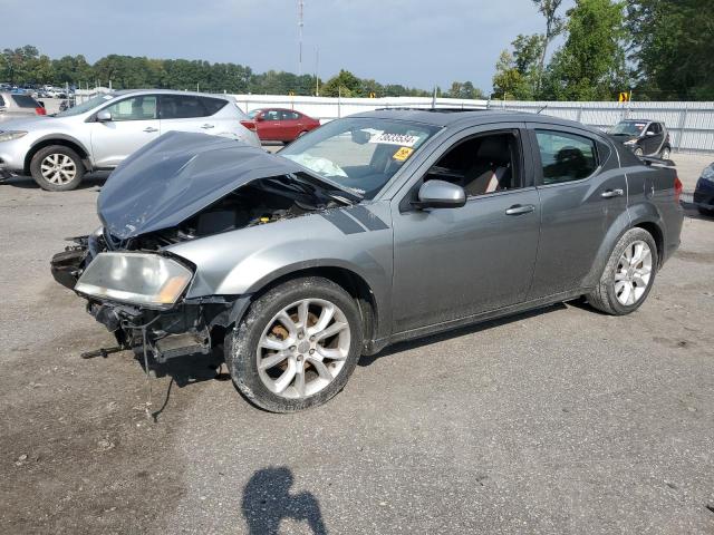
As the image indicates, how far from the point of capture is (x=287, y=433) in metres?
3.26

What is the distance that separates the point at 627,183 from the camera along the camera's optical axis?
196 inches

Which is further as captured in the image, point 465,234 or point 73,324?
point 73,324

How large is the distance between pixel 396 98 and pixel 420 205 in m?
33.5

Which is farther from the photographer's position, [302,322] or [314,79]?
[314,79]

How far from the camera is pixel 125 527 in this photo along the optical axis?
2.50 metres

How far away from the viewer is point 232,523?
8.38 ft

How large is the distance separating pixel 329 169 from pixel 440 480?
2281 millimetres

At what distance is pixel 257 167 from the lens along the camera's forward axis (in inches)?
137

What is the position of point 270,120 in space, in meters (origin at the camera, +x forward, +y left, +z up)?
(24.52, 3.51, 5.95)

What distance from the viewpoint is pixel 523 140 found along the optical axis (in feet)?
14.4

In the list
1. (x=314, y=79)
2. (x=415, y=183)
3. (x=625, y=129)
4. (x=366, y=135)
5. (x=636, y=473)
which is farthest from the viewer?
(x=314, y=79)

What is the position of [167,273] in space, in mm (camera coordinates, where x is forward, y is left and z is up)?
(3020, 945, -31)

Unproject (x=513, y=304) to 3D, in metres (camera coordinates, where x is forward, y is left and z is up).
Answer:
(4.40, -1.14, -0.27)

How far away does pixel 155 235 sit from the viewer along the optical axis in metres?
3.38

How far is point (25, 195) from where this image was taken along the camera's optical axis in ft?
33.4

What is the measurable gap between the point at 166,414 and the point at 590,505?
2.25m

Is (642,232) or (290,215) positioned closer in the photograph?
(290,215)

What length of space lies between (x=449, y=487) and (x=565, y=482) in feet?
1.91

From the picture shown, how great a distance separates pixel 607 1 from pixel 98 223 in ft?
151

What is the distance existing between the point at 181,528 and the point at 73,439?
0.97 metres

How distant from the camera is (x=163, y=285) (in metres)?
3.00

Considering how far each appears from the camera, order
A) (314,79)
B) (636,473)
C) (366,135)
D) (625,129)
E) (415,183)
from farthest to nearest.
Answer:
(314,79) → (625,129) → (366,135) → (415,183) → (636,473)
